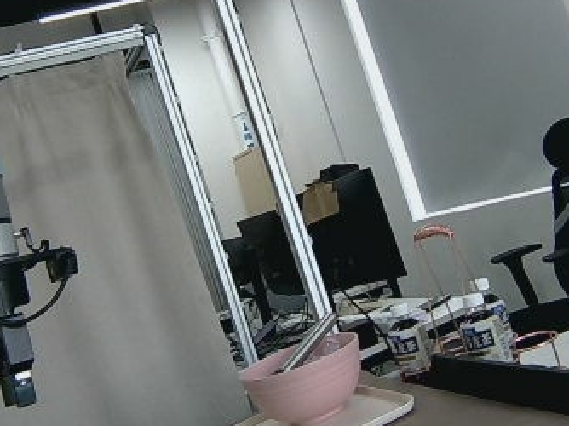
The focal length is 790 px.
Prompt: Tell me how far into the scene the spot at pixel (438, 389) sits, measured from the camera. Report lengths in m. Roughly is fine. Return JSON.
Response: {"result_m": 1.18}

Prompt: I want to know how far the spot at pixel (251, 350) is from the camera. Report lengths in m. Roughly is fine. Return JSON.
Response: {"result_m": 2.10}

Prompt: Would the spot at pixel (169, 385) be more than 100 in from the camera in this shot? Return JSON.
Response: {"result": false}

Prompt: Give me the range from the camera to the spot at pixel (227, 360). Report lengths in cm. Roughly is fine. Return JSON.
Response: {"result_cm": 207}

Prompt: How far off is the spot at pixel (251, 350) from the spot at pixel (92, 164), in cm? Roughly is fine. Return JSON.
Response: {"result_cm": 63}

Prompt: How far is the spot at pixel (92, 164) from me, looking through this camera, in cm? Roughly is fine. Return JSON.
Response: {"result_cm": 203}

